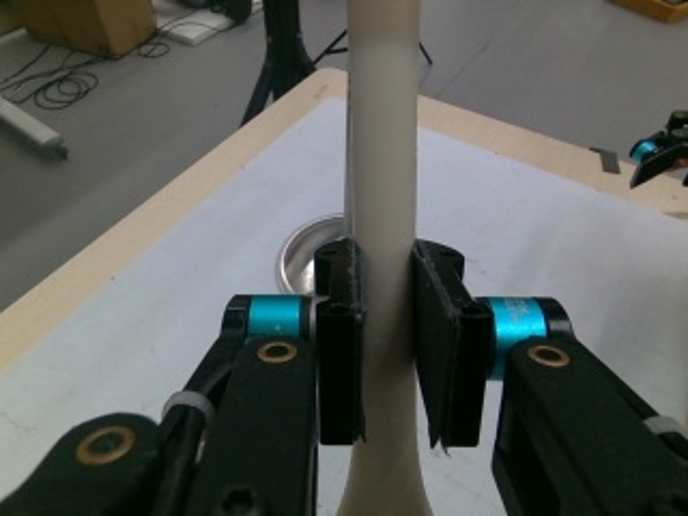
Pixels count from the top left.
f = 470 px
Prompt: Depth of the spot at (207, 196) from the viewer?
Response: 55.6cm.

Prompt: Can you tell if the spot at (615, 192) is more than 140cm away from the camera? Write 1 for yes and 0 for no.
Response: 0

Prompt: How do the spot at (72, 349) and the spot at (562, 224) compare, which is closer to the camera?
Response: The spot at (72, 349).

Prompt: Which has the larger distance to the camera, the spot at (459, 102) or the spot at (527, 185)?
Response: The spot at (459, 102).

